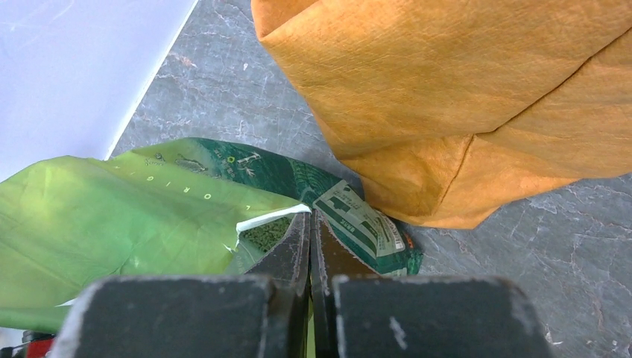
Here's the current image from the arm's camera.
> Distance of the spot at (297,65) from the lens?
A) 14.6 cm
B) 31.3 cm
A) 14.6 cm
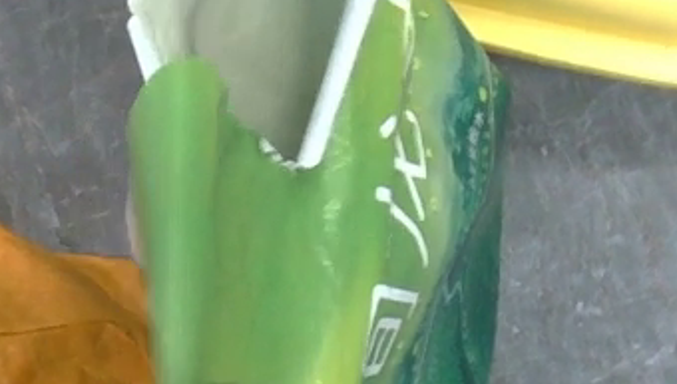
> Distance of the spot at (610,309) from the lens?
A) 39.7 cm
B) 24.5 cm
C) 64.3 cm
A) 39.7 cm
